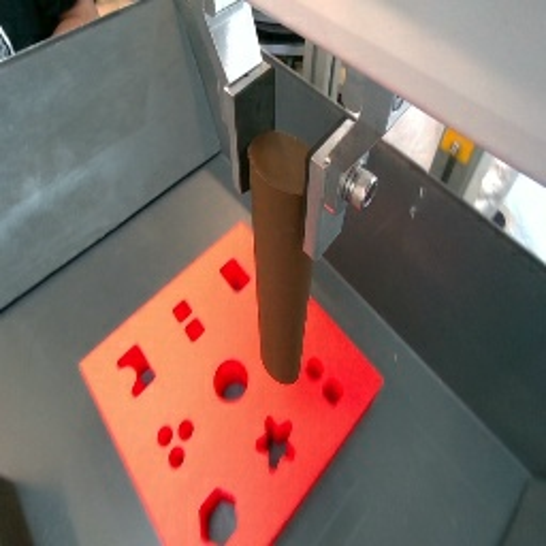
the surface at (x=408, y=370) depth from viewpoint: 40 centimetres
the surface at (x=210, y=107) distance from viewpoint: 56 centimetres
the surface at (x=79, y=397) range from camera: 38 centimetres
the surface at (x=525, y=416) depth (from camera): 34 centimetres
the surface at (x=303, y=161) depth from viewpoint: 14 centimetres
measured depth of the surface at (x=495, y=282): 32 centimetres
